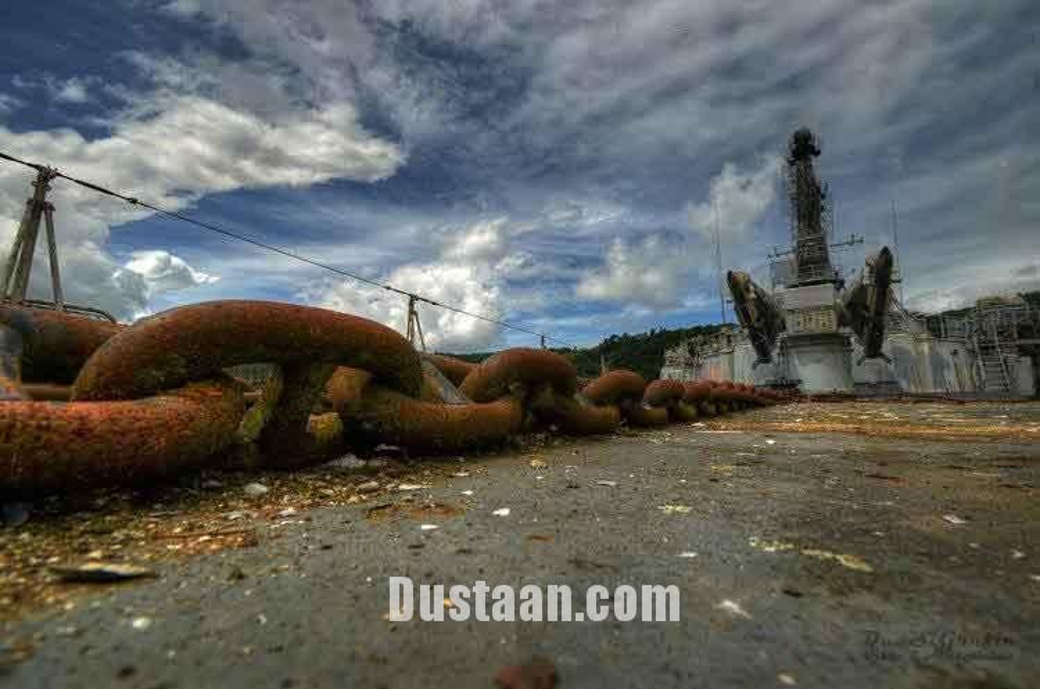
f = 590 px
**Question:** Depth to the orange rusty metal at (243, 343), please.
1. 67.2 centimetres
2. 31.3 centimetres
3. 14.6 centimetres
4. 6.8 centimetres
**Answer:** 1

